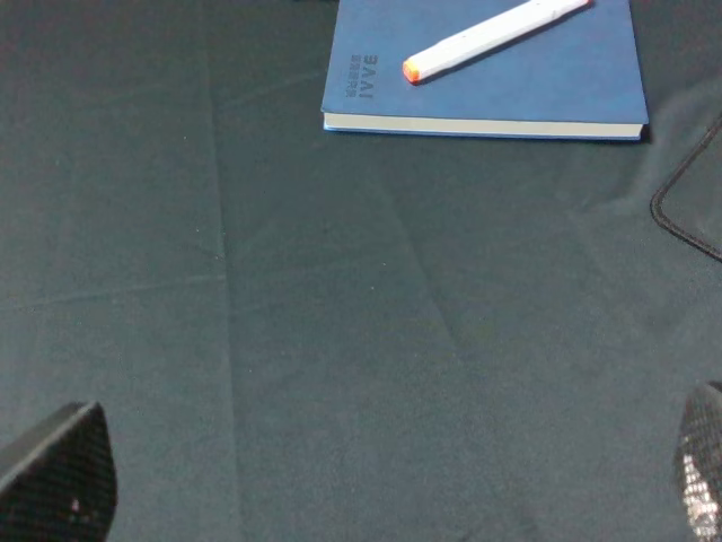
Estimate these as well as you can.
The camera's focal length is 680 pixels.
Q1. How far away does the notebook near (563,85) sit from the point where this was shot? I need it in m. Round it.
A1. Approximately 0.44 m.

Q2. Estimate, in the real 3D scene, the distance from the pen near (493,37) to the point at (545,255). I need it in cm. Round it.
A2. Approximately 17 cm.

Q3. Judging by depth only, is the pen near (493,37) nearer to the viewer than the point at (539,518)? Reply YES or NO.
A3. NO.

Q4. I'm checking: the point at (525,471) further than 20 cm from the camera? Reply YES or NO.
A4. YES.

